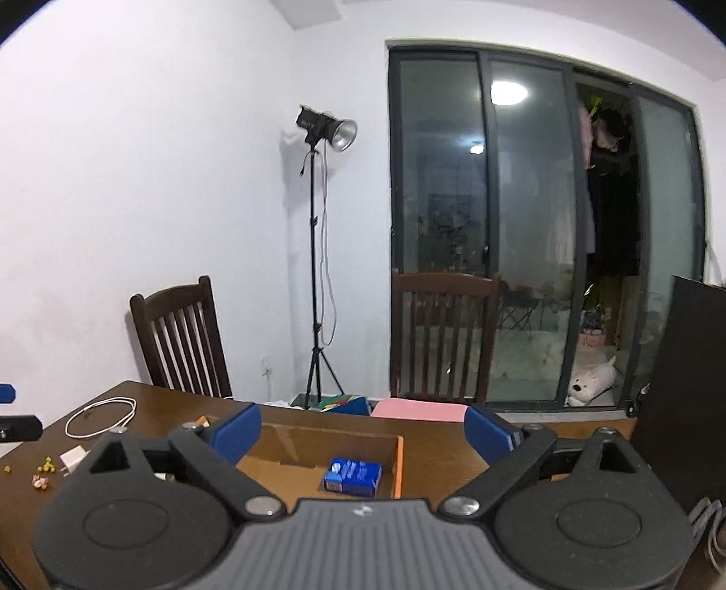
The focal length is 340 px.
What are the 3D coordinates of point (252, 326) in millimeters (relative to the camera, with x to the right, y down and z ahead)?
(-542, -3, 1578)

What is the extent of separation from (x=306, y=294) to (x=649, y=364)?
7.939ft

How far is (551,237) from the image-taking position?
1.727 meters

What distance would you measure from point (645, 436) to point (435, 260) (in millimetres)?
1644

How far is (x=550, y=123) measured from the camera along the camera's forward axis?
1.533m

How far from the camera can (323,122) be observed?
1.431 metres

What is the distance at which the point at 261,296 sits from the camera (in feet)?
5.383

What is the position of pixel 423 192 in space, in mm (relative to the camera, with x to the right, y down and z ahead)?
(339, -784, 1823)

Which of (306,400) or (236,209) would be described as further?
(306,400)

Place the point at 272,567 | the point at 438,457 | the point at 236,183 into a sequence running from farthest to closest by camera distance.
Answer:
the point at 236,183
the point at 438,457
the point at 272,567

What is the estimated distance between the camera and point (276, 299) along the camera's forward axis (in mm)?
1819

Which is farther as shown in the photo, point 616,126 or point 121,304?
point 616,126

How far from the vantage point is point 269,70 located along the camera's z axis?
1.378m

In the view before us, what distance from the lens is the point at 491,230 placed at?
5.766 ft

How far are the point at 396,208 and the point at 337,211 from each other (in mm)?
337

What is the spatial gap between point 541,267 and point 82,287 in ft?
6.987

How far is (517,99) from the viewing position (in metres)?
1.530

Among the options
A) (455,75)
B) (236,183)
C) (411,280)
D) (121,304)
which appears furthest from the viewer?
(455,75)

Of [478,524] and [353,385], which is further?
[353,385]

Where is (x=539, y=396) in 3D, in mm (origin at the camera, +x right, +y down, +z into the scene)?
(1167, 458, 2001)

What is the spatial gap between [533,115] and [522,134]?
0.169m

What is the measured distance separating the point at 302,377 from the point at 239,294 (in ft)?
2.754

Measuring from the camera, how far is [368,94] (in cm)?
160.9
